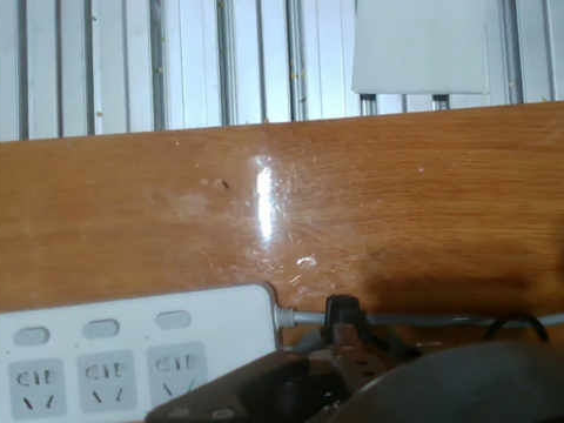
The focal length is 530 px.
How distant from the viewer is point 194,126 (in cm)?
34.8

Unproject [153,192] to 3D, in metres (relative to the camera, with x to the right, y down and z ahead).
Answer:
(-0.084, -0.013, 0.345)

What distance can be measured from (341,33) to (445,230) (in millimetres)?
143

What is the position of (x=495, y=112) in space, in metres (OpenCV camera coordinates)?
(0.133, -0.062, 0.333)

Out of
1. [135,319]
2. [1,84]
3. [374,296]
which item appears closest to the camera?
[135,319]

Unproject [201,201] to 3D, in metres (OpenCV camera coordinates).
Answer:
(-0.052, -0.006, 0.342)

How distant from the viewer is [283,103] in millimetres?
345

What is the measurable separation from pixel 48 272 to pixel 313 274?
172 millimetres

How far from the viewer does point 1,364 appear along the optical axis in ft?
1.02

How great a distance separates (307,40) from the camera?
0.35 meters

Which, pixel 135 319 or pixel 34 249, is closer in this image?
pixel 135 319

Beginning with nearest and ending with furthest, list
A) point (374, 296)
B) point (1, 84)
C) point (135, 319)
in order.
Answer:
point (135, 319) → point (374, 296) → point (1, 84)

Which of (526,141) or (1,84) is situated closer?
(526,141)

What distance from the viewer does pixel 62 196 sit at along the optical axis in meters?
0.35

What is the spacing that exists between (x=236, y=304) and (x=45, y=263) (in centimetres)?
13.6

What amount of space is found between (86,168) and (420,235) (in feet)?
0.72

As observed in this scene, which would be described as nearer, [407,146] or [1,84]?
[407,146]

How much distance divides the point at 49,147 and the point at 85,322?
0.12 meters

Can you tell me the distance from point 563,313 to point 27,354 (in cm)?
31.8

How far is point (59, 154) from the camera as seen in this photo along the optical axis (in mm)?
351

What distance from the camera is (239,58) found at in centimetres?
35.0

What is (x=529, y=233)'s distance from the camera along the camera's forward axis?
12.84 inches

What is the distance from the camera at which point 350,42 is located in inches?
13.59
